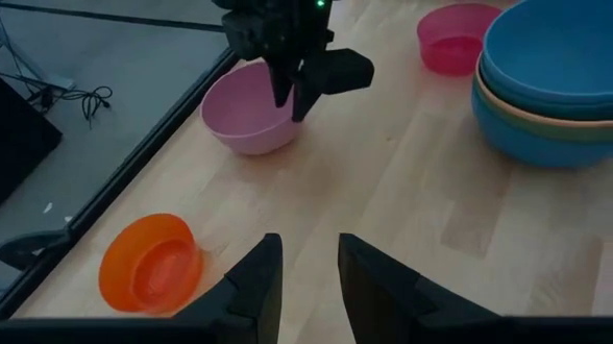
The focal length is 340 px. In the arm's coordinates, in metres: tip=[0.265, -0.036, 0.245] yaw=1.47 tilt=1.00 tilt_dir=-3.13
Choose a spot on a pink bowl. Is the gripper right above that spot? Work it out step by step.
Pink bowl: pixel (249, 109)
Spot straight below the gripper: below the image
Gap right in the image ≈ -0.099 m
Gap up in the image ≈ 0.350 m
Image right, in the arm's axes = (cos(yaw), sin(yaw)) = (cos(1.47), sin(1.47)) = (0.101, 0.995)
Image up, in the arm's axes = (-sin(yaw), cos(yaw)) = (-0.995, 0.101)
Move = gap right × image right + gap up × image up = -0.099 × (0.101, 0.995) + 0.350 × (-0.995, 0.101) = (-0.358, -0.063) m
Target = tip + move = (0.265, -0.036) + (-0.358, -0.063) = (-0.093, -0.099) m
Length of the move = √((-0.358)² + (-0.063)²) = 0.364 m
Lined up (within 0.02 m)? 0.364 ≥ 0.02, so no
